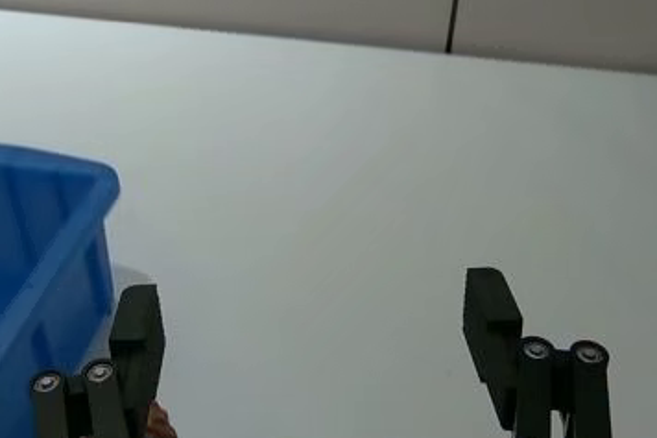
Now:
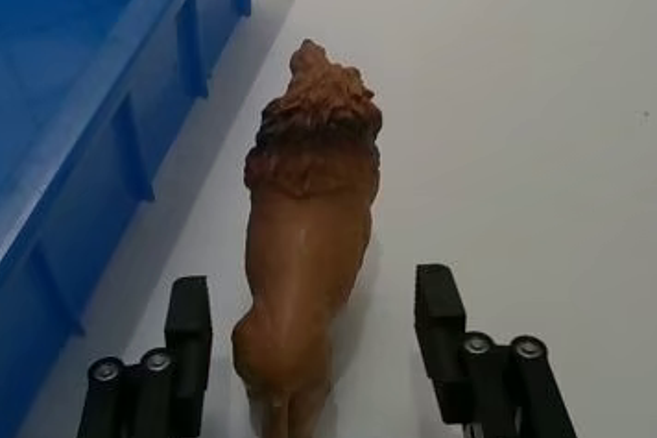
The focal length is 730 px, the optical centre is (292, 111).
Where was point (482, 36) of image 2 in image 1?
[313, 311]
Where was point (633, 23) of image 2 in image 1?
[443, 284]
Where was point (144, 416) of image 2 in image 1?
on the gripper
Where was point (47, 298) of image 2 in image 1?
out of view
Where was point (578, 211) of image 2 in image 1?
out of view
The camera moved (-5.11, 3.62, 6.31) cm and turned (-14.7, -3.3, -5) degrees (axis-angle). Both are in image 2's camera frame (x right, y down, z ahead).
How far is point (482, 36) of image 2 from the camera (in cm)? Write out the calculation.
In image 1: (313, 311)
Lens distortion: small
Corrected for the turn = (313, 311) rotated by (14.7, 3.3, 5) degrees = (345, 122)
Parallax in x = 345 − 482 = -137 px
Pixels from centre = 345 − 292 = 53 px
Depth = (focal length × move right − pixels from centre × move ahead) ÷ parallax = (730 × (-5.11) − 53 × 6.31) ÷ (-137) = (-3730.3 − 334.43) ÷ (-137) = -4064.73 ÷ (-137) = 29.7 cm
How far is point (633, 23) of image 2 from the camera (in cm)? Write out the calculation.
In image 1: (443, 284)
Lens distortion: small
Corrected for the turn = (443, 284) rotated by (14.7, 3.3, 5) degrees = (475, 109)
Parallax in x = 475 − 633 = -158 px
Pixels from centre = 475 − 292 = 183 px
Depth = (focal length × move right − pixels from centre × move ahead) ÷ parallax = (730 × (-5.11) − 183 × 6.31) ÷ (-158) = (-3730.3 − 1154.73) ÷ (-158) = -4885.03 ÷ (-158) = 30.9 cm
